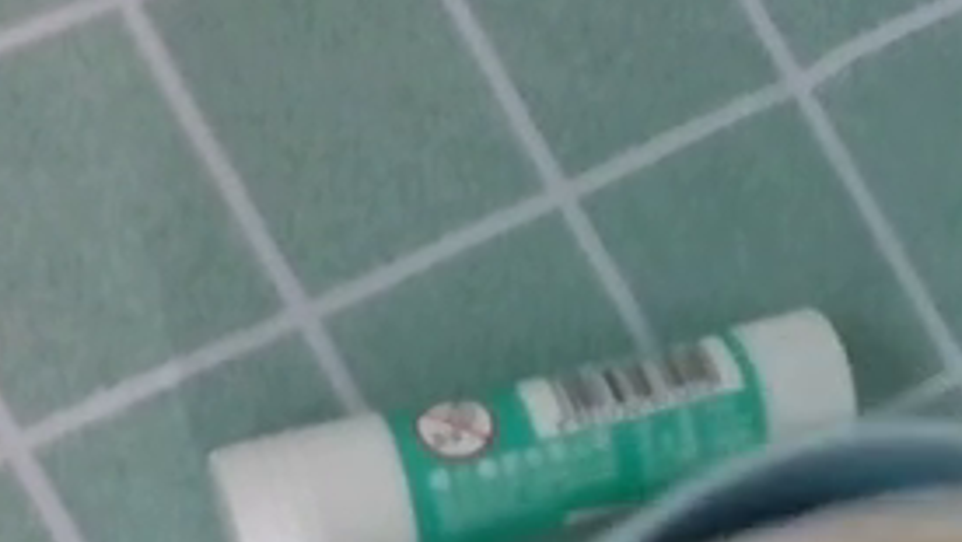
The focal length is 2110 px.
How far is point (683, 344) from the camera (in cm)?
30.1
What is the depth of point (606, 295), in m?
0.301
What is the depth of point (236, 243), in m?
0.287
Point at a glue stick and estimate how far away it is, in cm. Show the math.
Pixel: (456, 477)
Edge pixels: (229, 530), (851, 378)
Size in pixels = √((851 - 229)² + (530 - 378)²) = 640 px
Real size ≈ 8.7 cm
Distance = focal length · real size / size in pixels = 2110 · 8.7 / 640 = 28.7 cm
